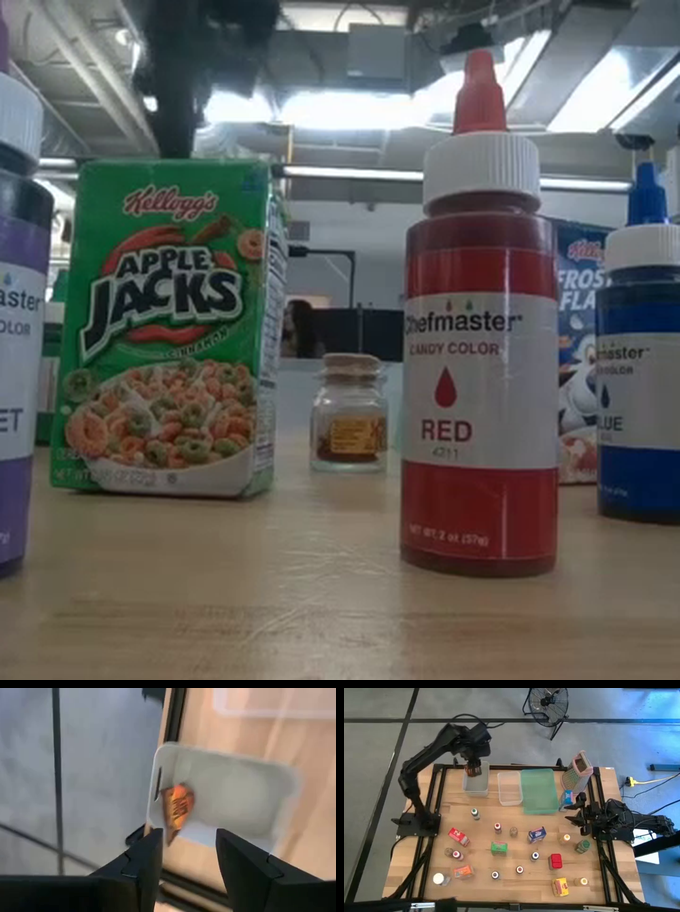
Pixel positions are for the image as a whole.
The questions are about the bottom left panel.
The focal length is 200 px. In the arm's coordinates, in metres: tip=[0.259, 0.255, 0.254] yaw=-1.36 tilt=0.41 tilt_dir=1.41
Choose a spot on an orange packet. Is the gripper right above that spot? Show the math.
Orange packet: at (176, 808)
Spot straight below the gripper: (234, 785)
Error right in the picture ≈ -0.076 m
Error up in the picture ≈ -0.031 m
Picture right, in the arm's axes = (cos(yaw), sin(yaw)) = (cos(-1.36), sin(-1.36)) = (0.209, -0.978)
Picture up, in the arm's axes = (-sin(yaw), cos(yaw)) = (0.978, 0.209)
Move = error right × picture right + error up × picture up = -0.076 × (0.209, -0.978) + (-0.031) × (0.978, 0.209) = (-0.046, 0.068) m
New position = tip + move = (0.259, 0.255) + (-0.046, 0.068) = (0.213, 0.323) m
Length of the move = √((-0.046)² + 0.068²) = 0.082 m
Lined up (within 0.02 m)? 0.082 ≥ 0.02, so no
